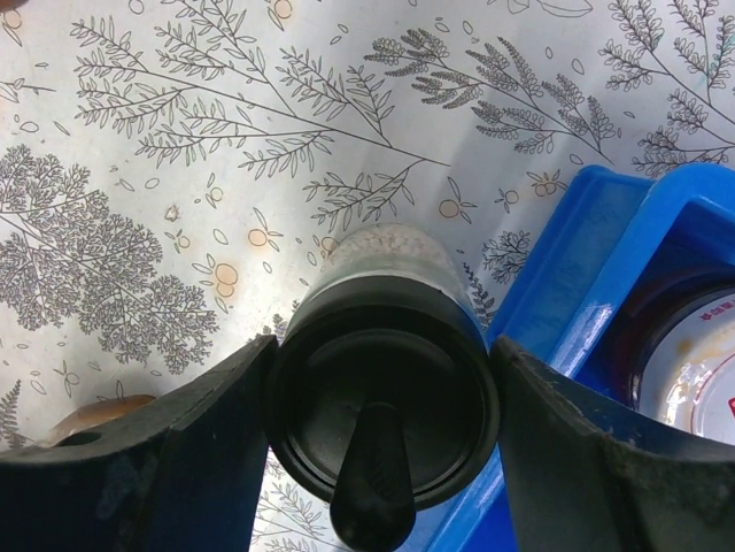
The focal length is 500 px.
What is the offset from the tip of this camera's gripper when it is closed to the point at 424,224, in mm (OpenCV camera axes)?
(21, -43, 72)

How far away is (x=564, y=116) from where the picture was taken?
204 mm

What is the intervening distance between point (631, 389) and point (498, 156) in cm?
11.1

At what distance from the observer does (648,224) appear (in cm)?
13.1

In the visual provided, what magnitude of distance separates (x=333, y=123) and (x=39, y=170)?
0.14 metres

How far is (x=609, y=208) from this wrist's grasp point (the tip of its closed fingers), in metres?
0.09

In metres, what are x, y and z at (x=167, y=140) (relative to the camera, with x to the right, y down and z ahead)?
(-0.089, -0.060, 0.223)

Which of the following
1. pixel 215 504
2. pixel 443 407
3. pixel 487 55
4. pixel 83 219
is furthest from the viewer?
pixel 83 219

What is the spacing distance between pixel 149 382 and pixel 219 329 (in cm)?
5.0

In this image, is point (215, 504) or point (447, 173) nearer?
point (215, 504)

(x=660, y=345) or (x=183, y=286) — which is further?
(x=183, y=286)

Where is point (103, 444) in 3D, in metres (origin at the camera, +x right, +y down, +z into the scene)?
(-0.037, 0.024, 0.070)

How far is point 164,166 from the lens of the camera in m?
0.23

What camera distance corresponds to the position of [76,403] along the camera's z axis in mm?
265

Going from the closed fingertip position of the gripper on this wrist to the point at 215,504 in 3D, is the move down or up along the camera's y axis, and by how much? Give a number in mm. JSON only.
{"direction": "down", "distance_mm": 23}

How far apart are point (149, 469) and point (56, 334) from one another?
22.6 cm

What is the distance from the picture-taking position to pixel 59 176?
0.764ft

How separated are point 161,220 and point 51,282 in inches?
2.66

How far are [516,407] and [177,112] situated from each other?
18.8cm

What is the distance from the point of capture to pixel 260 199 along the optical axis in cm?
22.6

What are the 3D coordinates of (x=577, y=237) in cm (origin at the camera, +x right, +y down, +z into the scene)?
(7.8, -1.4, 18.0)

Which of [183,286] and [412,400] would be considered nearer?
[412,400]

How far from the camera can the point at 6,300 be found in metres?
0.25

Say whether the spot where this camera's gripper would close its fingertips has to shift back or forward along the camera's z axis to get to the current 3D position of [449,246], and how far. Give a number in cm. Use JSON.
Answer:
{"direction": "forward", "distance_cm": 7.4}

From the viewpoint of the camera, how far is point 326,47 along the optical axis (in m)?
0.21

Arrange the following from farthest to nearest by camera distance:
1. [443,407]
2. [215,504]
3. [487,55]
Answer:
[487,55] → [443,407] → [215,504]

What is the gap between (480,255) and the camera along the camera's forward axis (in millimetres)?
222
